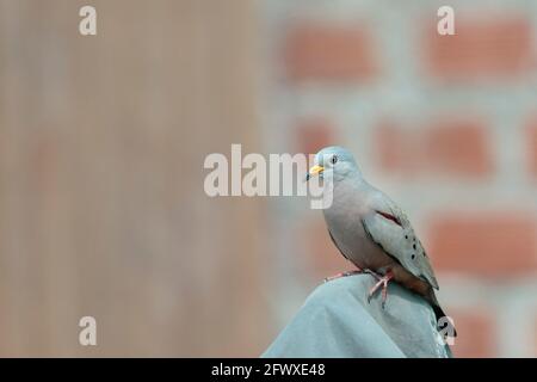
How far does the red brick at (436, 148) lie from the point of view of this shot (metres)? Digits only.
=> 4.62
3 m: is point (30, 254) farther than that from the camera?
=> Yep.
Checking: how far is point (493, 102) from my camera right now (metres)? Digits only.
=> 4.57
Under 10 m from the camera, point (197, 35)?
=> Yep.
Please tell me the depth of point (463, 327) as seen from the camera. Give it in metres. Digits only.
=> 4.58
